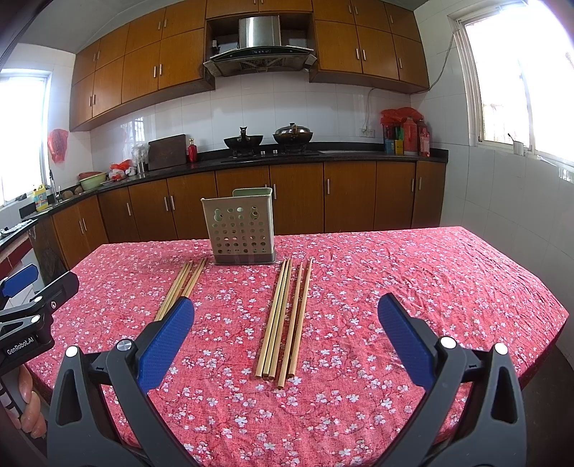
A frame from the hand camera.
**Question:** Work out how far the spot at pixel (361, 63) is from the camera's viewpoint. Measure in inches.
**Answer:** 53.8 inches

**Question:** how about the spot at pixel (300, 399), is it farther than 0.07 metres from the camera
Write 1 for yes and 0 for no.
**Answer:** 1

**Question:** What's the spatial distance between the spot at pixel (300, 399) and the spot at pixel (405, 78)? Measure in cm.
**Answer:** 225.5 centimetres

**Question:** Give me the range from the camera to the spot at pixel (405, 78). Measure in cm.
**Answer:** 141.9 centimetres

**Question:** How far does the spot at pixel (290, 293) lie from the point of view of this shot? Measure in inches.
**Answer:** 14.1 inches

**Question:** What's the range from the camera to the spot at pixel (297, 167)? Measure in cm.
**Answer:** 148.6 centimetres

